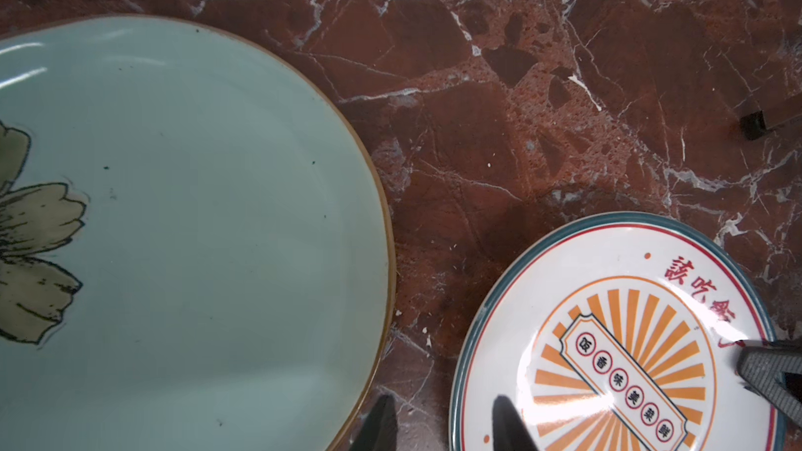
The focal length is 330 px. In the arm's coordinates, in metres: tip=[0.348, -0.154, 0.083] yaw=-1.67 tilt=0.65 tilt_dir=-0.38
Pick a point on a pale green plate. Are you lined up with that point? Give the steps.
Pale green plate: at (182, 240)
Going straight down, the gripper lands at: (418, 359)
Error right in the image ≈ -0.104 m
Error up in the image ≈ 0.052 m
Image right, in the arm's axes = (cos(yaw), sin(yaw)) = (cos(-1.67), sin(-1.67)) = (-0.099, -0.995)
Image up, in the arm's axes = (-sin(yaw), cos(yaw)) = (0.995, -0.099)
Move = error right × image right + error up × image up = -0.104 × (-0.099, -0.995) + 0.052 × (0.995, -0.099) = (0.062, 0.098) m
New position = tip + move = (0.348, -0.154) + (0.062, 0.098) = (0.410, -0.056) m
Length of the move = √(0.062² + 0.098²) = 0.116 m
Lined up (within 0.02 m)? 0.116 ≥ 0.02, so no
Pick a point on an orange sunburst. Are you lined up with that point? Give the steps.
Orange sunburst: at (617, 368)
Going straight down, the gripper lands at: (418, 359)
Error right in the image ≈ 0.103 m
Error up in the image ≈ -0.008 m
Image right, in the arm's axes = (cos(yaw), sin(yaw)) = (cos(-1.67), sin(-1.67)) = (-0.099, -0.995)
Image up, in the arm's axes = (-sin(yaw), cos(yaw)) = (0.995, -0.099)
Move = error right × image right + error up × image up = 0.103 × (-0.099, -0.995) + (-0.008) × (0.995, -0.099) = (-0.018, -0.102) m
New position = tip + move = (0.348, -0.154) + (-0.018, -0.102) = (0.330, -0.256) m
Length of the move = √((-0.018)² + (-0.102)²) = 0.104 m
Lined up (within 0.02 m)? 0.104 ≥ 0.02, so no
